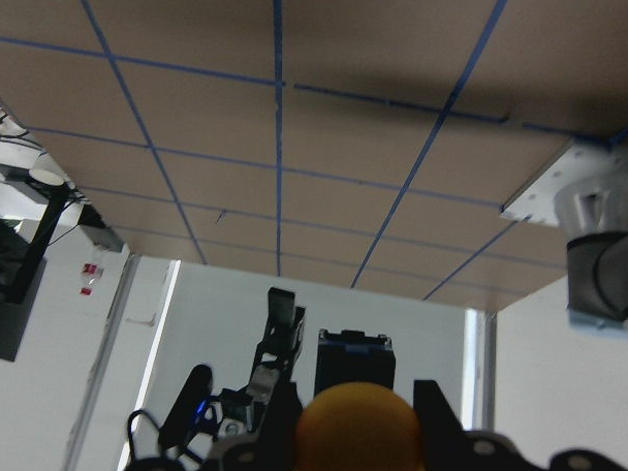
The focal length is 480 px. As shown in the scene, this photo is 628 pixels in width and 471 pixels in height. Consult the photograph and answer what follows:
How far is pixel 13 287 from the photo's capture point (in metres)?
1.213

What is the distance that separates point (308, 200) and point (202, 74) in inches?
15.46

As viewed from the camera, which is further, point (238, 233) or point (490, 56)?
point (238, 233)

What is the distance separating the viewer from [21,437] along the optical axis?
2.277m

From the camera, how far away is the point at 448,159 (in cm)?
78.8

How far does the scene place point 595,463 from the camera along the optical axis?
0.101m

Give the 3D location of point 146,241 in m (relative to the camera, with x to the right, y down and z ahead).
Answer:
(-0.492, 0.017, 1.414)

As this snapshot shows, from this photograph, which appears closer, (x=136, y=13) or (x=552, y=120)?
(x=136, y=13)

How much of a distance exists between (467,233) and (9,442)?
2366 mm

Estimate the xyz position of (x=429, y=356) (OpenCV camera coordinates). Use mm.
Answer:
(607, 640, 2526)

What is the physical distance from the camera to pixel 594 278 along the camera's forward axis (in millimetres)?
695

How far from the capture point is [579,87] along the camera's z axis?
59.5cm

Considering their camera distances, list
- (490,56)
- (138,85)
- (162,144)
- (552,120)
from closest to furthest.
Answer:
(490,56)
(552,120)
(138,85)
(162,144)

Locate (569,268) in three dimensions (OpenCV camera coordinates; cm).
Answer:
(40.6, 5.2, 75.9)

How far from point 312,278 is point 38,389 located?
5.560 feet

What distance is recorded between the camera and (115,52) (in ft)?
2.170

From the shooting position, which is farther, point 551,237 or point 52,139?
point 551,237

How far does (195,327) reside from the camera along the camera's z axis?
8.340 feet

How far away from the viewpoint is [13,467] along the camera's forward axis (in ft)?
7.310

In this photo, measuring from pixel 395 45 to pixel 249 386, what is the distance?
42.3cm

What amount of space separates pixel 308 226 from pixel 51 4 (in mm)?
682

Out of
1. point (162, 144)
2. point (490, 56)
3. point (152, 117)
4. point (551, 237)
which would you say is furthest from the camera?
point (551, 237)

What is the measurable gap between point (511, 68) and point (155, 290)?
234.7 centimetres
